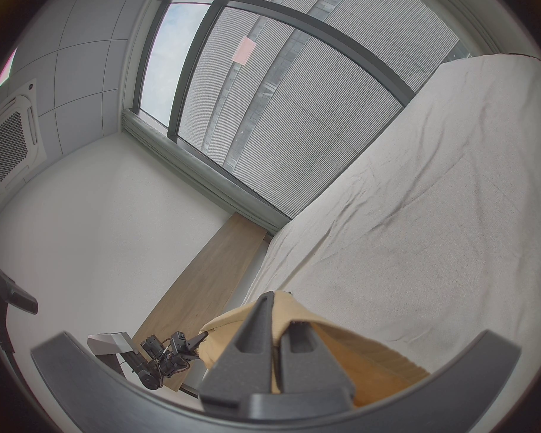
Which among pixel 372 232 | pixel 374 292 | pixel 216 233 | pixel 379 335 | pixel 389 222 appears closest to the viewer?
pixel 379 335

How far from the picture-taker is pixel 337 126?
93.8cm

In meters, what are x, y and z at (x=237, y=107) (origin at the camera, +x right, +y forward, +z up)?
(-0.278, 1.099, 0.904)

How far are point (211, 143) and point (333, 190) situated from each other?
1.234 meters

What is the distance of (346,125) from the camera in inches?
35.77

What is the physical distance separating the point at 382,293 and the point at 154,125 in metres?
2.331

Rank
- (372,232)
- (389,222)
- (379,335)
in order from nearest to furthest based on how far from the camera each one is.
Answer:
1. (379,335)
2. (389,222)
3. (372,232)

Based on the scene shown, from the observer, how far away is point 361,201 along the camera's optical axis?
0.549 m

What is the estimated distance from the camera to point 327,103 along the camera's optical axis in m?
0.873

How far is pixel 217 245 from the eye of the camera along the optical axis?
1.245m

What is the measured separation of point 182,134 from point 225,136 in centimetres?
60.2

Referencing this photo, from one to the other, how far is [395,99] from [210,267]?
1.804 meters

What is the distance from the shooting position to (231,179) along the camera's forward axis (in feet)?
4.897

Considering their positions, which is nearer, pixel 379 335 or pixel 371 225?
pixel 379 335

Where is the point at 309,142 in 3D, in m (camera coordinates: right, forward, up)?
(0.299, 1.075, 0.564)

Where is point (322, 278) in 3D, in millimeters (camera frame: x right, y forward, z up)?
(175, 479, -208)

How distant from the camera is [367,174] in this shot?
24.48 inches

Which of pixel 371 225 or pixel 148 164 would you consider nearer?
pixel 371 225

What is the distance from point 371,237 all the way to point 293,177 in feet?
3.246

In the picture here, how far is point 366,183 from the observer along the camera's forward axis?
592mm

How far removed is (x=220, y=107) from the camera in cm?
113.7

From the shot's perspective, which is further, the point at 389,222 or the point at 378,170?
the point at 378,170

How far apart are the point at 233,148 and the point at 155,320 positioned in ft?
4.854
